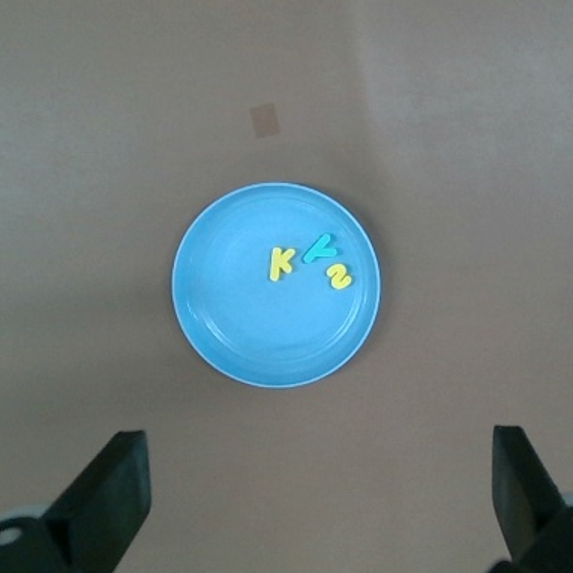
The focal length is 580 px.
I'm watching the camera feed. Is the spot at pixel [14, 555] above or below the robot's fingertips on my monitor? Below
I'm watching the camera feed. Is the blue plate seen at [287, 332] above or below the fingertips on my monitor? Above
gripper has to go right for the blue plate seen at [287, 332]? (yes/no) No
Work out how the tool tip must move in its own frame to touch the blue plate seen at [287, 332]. Left: 2.5 inches; down: 3.3 inches; forward: 15.9 inches
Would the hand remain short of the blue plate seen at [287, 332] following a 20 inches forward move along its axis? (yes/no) No
